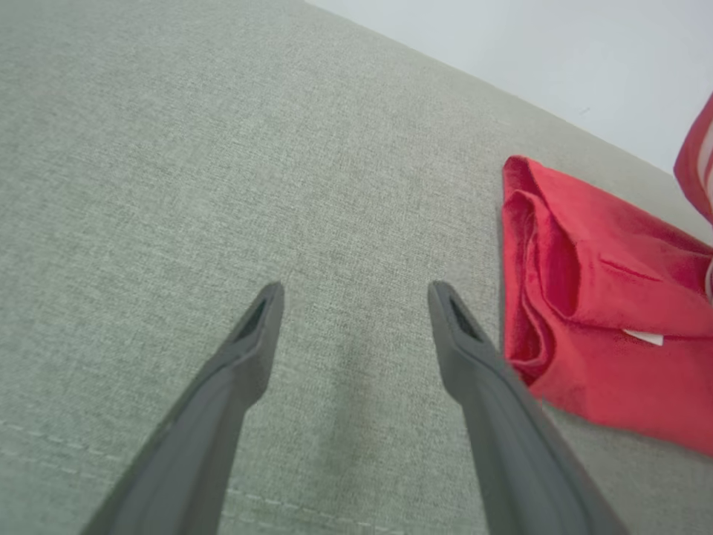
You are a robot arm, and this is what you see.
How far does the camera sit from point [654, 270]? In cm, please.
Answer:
approx. 17.9 cm
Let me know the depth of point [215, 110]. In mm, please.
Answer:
approx. 174 mm
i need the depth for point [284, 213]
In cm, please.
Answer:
approx. 15.3 cm
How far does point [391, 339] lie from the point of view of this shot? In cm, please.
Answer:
approx. 14.0 cm
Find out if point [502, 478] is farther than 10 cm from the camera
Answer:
no
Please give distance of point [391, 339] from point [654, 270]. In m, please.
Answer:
approx. 0.144 m
